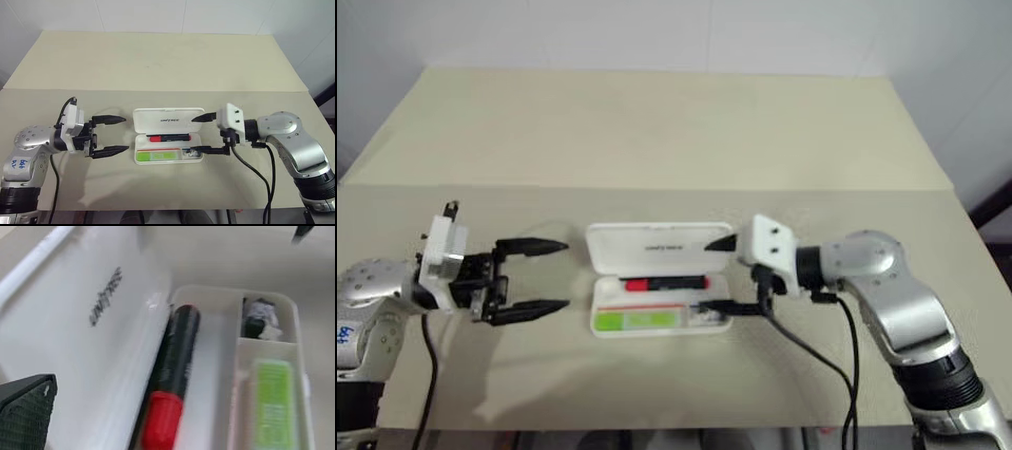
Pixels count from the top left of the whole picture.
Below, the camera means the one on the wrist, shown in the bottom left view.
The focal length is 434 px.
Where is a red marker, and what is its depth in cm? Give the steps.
Position in the image: (169, 382)
Edges: (156, 379), (186, 385)
Size in pixels = √((186 − 156)² + (385 − 379)²) = 31 px
Real size ≈ 1.5 cm
Distance = focal length × real size ÷ size in pixels = 434 × 1.5 ÷ 31 = 21.0 cm
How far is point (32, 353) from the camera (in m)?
0.137
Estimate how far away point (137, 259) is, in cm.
24.5
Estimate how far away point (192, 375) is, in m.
0.237
